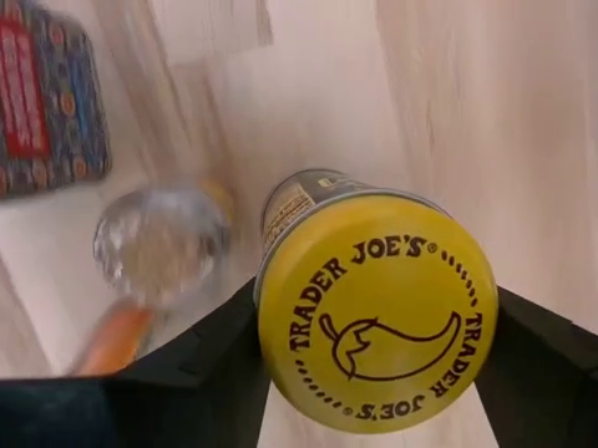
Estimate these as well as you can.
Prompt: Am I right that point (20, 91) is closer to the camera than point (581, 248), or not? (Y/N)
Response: Y.

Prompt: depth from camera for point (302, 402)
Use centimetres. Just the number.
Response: 7.9

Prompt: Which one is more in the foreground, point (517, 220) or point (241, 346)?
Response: point (241, 346)

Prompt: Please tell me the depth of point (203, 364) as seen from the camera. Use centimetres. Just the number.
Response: 6.2

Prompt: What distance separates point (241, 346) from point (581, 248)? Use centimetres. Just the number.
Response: 19.2

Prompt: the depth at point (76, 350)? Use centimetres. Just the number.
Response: 19.1

